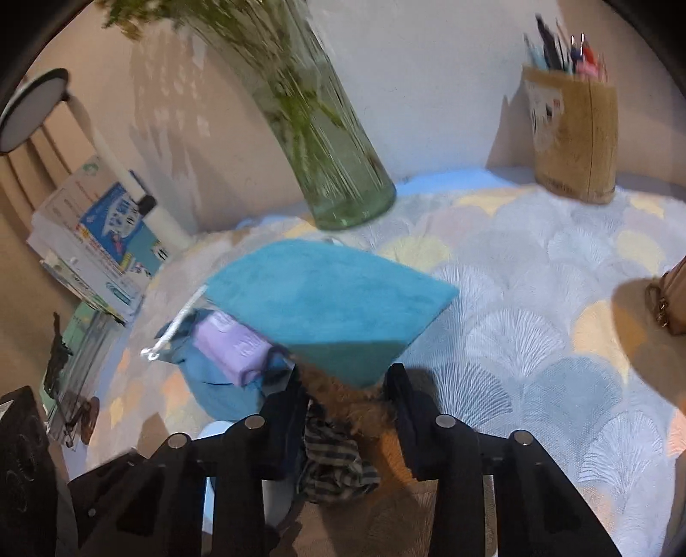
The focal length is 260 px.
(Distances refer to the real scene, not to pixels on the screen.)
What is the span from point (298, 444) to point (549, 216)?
0.218 metres

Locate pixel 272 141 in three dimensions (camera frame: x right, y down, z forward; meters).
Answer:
(-0.091, -0.199, 0.273)

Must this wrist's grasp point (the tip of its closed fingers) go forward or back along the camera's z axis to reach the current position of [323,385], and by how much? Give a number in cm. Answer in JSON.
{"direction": "back", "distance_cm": 2.5}

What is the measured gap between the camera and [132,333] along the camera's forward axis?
0.974 ft

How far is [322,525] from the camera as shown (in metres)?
0.094

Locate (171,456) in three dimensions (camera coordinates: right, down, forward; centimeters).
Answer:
(-5.3, 4.7, 5.7)

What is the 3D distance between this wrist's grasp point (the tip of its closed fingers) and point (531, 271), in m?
0.128

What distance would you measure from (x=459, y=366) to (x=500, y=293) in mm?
52

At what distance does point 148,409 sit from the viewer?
7.58 inches

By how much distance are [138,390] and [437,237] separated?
33.8 centimetres

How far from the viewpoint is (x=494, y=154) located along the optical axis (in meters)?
0.220

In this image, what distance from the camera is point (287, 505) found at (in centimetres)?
9.7

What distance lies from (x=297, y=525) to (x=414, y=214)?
238 mm

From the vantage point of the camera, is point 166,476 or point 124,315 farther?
point 124,315

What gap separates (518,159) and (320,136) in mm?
213

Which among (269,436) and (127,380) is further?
(127,380)

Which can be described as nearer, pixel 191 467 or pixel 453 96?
pixel 191 467

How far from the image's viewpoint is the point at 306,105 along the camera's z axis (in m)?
0.183

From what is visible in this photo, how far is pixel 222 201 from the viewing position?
0.368 meters

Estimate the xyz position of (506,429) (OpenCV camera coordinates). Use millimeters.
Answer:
(73, 57, 93)

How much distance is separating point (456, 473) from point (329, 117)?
10.08 inches

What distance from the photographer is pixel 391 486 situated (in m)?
0.098

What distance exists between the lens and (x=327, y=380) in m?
0.105

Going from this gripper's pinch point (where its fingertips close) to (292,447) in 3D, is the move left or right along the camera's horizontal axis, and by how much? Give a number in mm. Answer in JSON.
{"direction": "left", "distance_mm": 18}

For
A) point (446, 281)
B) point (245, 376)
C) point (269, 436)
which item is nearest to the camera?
point (269, 436)

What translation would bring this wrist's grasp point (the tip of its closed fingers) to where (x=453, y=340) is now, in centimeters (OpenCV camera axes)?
(5.7, -1.6, 0.3)

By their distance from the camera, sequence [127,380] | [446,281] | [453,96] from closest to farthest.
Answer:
[446,281], [453,96], [127,380]
